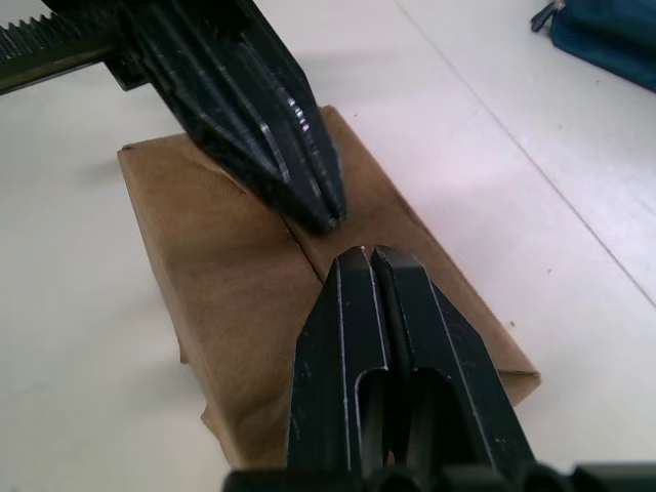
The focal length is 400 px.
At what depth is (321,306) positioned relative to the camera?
8.3 centimetres

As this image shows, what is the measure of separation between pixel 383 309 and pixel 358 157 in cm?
6.4

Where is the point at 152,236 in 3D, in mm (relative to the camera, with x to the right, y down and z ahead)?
(-46, -2, 103)

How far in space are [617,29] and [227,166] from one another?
1.185 feet

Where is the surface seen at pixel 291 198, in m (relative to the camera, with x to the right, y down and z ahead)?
(-0.009, -0.011, 0.094)

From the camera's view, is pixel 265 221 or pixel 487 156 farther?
pixel 487 156

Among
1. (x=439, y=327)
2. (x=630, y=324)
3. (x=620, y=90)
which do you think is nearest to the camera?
(x=439, y=327)

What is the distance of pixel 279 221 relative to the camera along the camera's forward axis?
4.36 inches

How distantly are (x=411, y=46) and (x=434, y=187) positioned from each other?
12.9 cm

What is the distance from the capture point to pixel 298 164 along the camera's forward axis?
0.10 meters

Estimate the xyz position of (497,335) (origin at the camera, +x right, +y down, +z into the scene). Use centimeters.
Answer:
(4.0, 2.2, 9.6)

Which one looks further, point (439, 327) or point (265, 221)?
point (265, 221)

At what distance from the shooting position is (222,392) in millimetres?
81

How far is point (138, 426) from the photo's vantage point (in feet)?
0.40

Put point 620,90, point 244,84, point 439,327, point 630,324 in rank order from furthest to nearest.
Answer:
point 620,90
point 630,324
point 244,84
point 439,327

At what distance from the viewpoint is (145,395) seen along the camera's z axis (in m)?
0.13

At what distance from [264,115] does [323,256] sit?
4.0 cm

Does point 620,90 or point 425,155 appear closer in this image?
point 425,155

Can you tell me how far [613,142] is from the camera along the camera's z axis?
0.882 feet

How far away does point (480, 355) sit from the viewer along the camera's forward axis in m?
0.06

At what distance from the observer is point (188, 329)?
0.297ft

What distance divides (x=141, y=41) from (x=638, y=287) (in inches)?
9.38

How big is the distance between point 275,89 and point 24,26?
63 mm
